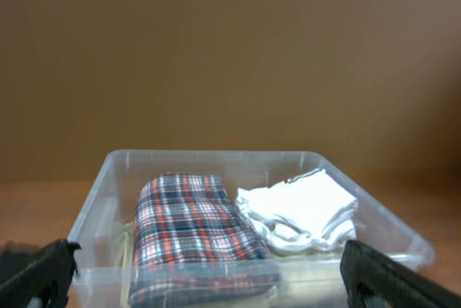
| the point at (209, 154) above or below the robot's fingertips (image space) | Above |
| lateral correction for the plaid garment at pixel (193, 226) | Left |
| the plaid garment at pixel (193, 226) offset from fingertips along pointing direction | 22.2 cm |
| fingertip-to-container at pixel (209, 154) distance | 40.3 cm |
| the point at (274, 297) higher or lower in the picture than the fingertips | Lower |
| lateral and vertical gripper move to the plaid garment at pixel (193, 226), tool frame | Left: 2.3 cm, down: 17.8 cm |
